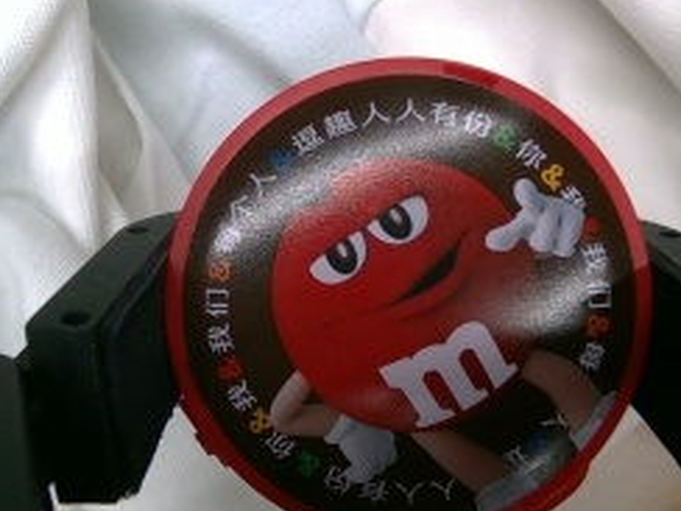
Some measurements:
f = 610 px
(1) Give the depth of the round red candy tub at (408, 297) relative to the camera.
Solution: 0.080 m
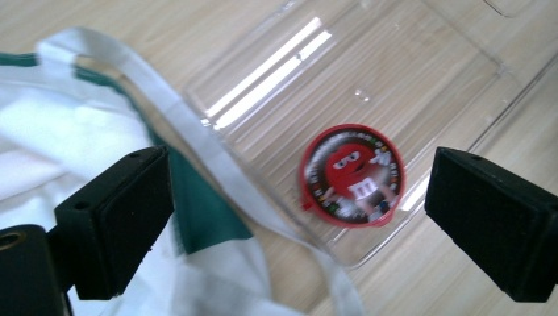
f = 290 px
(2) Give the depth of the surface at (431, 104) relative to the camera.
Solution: 0.270 m
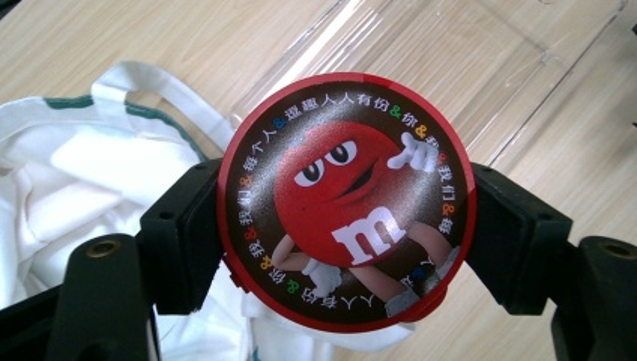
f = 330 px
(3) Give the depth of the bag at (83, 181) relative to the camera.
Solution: 0.279 m
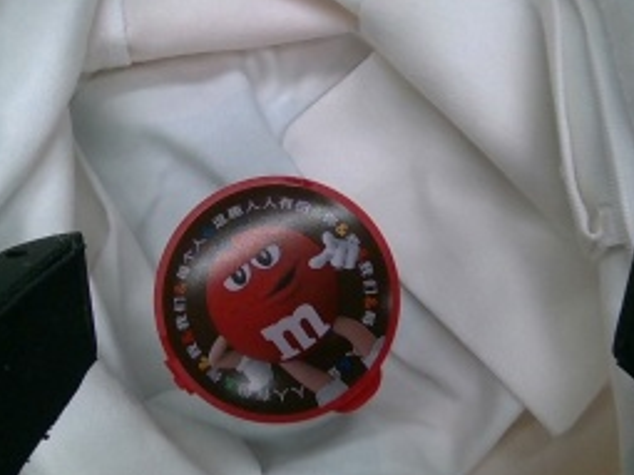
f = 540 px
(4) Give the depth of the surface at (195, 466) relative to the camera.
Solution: 0.152 m
